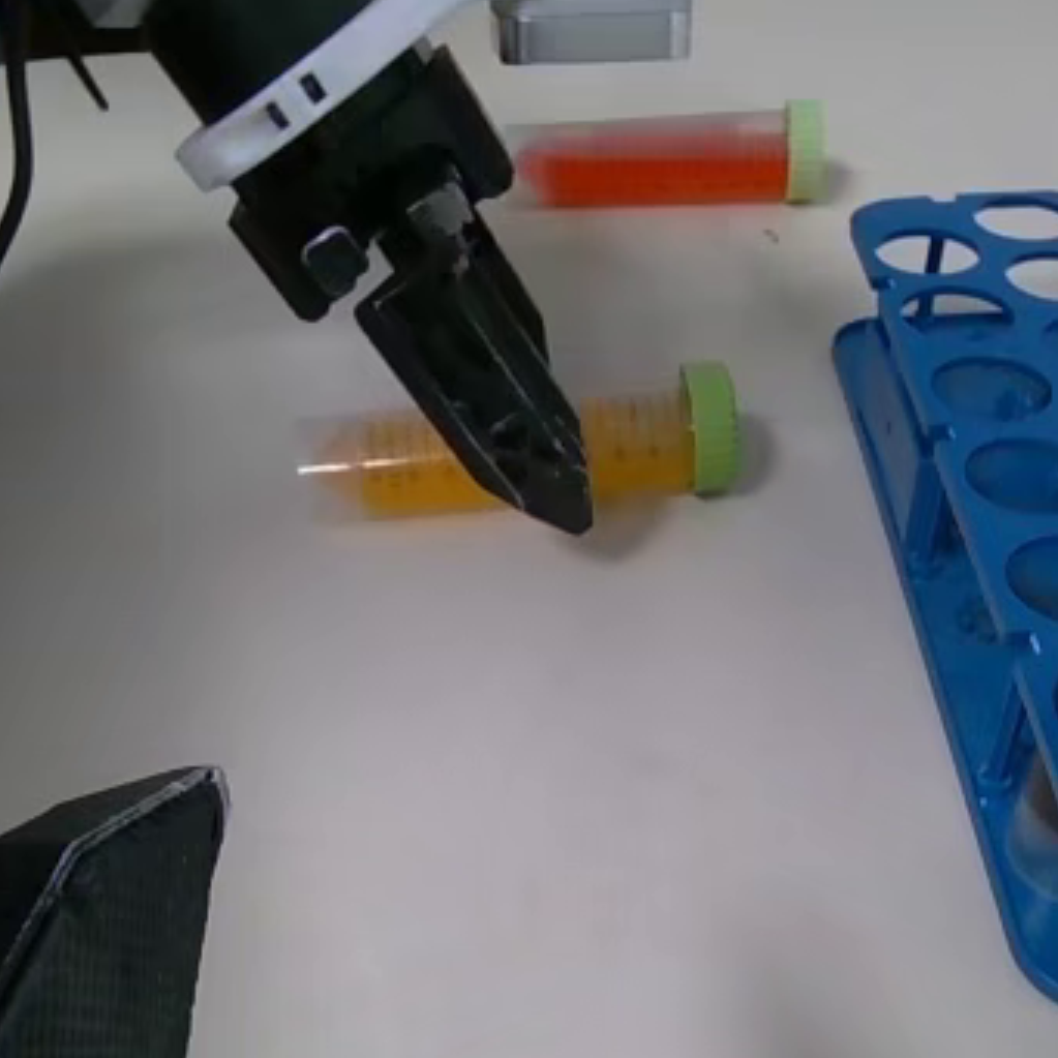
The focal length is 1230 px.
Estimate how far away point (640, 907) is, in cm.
24.6
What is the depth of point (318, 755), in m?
0.280
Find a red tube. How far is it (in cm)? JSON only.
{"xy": [653, 165], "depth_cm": 44.3}
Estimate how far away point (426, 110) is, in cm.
26.3
